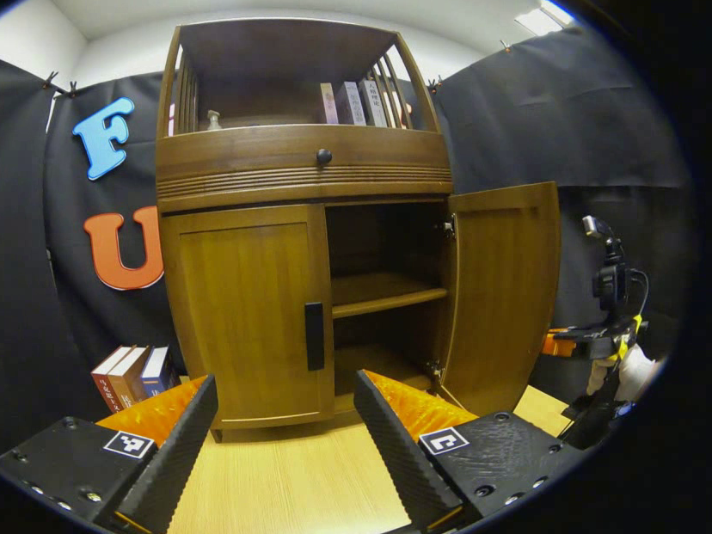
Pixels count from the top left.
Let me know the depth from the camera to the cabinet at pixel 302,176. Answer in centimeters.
around 40.6 cm
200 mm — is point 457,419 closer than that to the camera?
yes
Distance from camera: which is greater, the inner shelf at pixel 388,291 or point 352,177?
the inner shelf at pixel 388,291
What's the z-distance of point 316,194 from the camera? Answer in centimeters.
around 41.7 cm
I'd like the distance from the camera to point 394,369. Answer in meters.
around 0.708 m
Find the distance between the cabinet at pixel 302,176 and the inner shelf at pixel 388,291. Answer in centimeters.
around 33.0 cm
